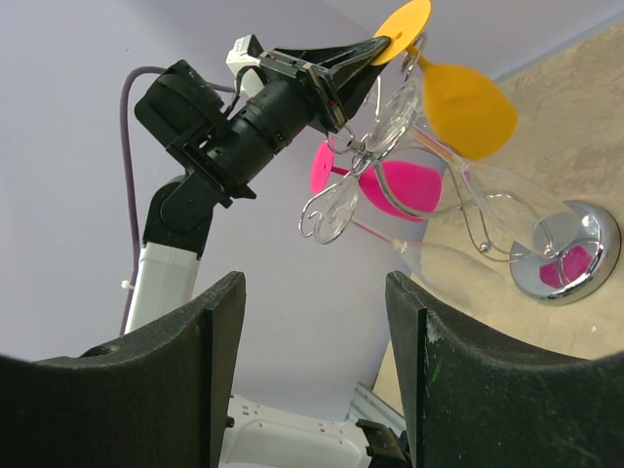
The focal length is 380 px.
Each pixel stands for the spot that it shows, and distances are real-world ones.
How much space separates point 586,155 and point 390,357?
0.51 meters

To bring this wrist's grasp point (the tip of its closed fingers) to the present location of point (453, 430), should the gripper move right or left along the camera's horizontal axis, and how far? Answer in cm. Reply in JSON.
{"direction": "right", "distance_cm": 2.8}

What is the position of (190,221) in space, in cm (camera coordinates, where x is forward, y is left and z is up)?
(35.9, 12.0, 1.6)

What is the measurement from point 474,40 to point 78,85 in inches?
30.35

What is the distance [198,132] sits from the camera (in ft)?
1.13

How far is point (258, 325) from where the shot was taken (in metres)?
0.78

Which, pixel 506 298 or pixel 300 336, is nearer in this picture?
pixel 506 298

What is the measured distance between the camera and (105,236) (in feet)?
2.30

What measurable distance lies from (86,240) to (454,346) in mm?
763

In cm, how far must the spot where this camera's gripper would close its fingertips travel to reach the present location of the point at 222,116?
25.0

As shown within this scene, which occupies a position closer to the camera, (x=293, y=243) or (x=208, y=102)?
(x=208, y=102)

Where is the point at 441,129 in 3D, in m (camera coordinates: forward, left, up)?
(0.376, -0.121, 0.109)

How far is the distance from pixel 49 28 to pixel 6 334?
1.798 feet

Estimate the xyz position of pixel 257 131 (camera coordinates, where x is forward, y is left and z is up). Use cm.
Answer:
(35.9, 5.7, 10.1)

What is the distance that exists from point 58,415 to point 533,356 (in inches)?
2.93

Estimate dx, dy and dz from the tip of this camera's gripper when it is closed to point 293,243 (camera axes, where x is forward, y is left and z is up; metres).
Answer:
(0.651, 0.050, 0.007)

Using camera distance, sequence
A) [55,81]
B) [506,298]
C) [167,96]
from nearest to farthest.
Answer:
[167,96] → [506,298] → [55,81]

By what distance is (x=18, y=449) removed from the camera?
0.137 feet

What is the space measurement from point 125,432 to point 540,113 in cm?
76.8

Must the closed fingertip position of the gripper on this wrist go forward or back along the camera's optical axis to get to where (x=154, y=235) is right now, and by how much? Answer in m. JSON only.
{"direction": "forward", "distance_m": 0.204}

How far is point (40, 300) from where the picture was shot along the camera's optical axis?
67.3cm

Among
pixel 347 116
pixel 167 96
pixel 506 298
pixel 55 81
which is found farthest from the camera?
pixel 55 81

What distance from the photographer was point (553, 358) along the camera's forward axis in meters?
0.07

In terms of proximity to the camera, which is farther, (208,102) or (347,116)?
(347,116)

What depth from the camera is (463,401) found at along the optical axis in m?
0.07

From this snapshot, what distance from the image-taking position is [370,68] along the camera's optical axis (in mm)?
373

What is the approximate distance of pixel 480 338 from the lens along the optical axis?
0.08 metres
